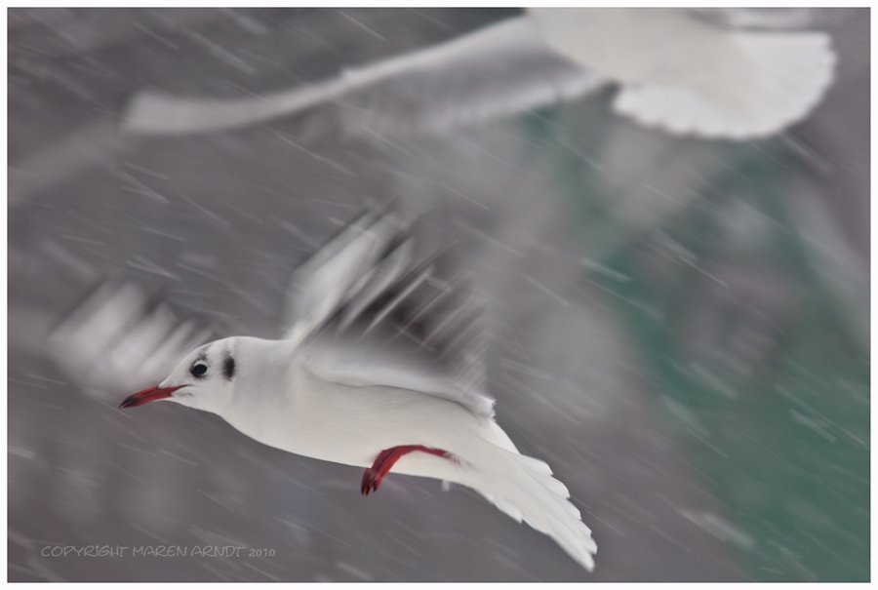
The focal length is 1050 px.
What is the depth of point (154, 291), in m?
0.840
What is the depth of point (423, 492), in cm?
84.6
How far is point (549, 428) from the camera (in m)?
0.840
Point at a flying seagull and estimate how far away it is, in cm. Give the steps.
Position in the image: (378, 380)
Opposite edges: (214, 341), (596, 548)
Apparent span = sqrt((596 - 214)**2 + (548 - 341)**2) = 434 px
Physical span ~ 31.0 cm
Distance = focal length * physical span / apparent span = 1050 * 31.0 / 434 = 75.0 cm
